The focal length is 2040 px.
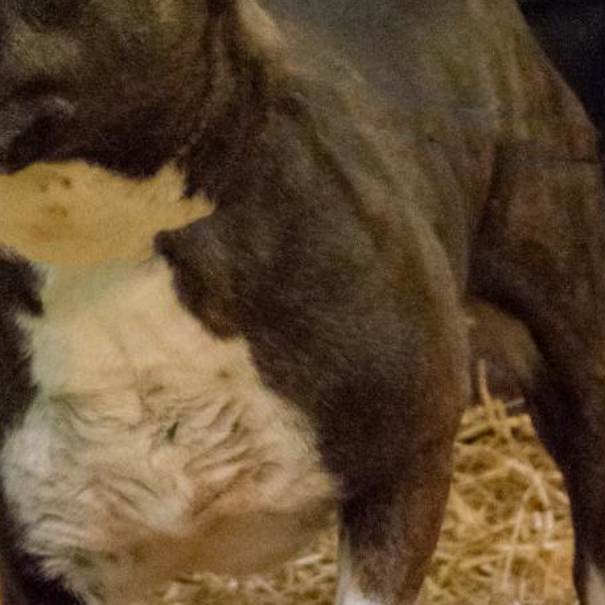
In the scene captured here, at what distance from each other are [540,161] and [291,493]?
922 mm

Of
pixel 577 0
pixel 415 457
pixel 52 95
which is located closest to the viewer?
pixel 52 95

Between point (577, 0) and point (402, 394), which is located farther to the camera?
point (577, 0)

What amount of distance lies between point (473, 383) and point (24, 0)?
2313mm

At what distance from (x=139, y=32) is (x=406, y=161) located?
0.61 meters

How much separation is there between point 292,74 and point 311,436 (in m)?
0.46

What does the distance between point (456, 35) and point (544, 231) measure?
336 mm

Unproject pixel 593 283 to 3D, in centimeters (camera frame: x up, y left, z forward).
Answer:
(3, -46, 328)

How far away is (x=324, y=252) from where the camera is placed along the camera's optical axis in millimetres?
2496

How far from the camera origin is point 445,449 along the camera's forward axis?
267 cm

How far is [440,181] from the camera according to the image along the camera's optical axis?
288 cm

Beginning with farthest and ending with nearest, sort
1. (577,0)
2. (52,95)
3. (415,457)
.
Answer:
(577,0) > (415,457) > (52,95)

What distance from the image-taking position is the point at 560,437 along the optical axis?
3335mm

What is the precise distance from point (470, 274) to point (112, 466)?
91 centimetres

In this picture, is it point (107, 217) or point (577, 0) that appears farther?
point (577, 0)

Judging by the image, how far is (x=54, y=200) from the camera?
2.33m

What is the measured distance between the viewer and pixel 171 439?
244 centimetres

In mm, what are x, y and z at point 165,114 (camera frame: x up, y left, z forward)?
(215, 156, 2326)

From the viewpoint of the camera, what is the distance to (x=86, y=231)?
2.37m

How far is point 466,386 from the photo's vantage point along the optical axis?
9.09 ft

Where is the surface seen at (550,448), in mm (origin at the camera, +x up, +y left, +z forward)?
(-242, -410, 3417)

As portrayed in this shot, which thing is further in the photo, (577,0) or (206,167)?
(577,0)

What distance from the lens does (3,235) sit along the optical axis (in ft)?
7.81
